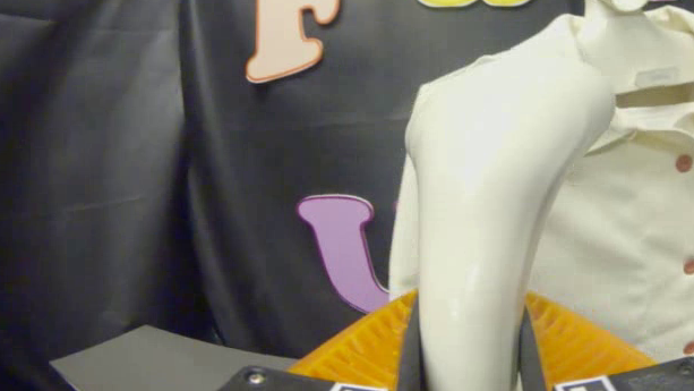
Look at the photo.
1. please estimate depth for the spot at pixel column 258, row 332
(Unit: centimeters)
77.4cm.
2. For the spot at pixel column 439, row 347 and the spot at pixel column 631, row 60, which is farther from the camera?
The spot at pixel column 631, row 60.
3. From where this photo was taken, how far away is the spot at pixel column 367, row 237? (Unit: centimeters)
65.0cm.
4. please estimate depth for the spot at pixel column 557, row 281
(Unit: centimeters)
21.6cm.
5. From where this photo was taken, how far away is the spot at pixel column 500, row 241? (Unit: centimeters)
10.5cm.
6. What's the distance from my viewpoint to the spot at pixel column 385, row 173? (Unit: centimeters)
60.8cm.
